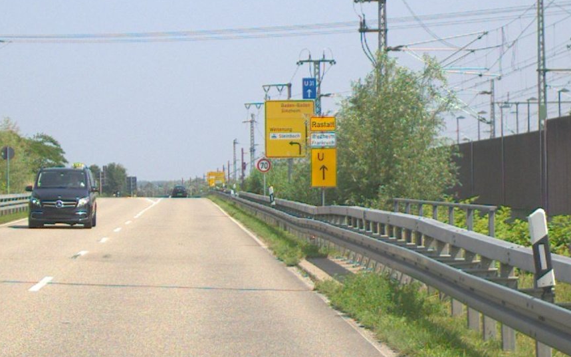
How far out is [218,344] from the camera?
21.5m

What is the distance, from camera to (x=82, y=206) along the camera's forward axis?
227 ft

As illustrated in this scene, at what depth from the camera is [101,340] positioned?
21829 millimetres

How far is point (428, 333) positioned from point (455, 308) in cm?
390

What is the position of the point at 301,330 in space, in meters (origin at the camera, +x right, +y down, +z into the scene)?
(0.16, 1.57, 23.62)

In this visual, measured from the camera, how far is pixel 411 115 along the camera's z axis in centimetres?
6634

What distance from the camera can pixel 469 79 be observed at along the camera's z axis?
218 ft

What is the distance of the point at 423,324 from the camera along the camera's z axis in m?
22.3

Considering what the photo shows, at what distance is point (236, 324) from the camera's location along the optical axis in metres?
24.3

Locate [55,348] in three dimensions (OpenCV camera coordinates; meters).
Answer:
(-2.10, 1.54, 20.69)

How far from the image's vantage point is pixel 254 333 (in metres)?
23.1

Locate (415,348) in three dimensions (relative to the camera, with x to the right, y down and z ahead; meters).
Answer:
(1.15, 1.49, 20.22)

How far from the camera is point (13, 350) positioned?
20.4 metres
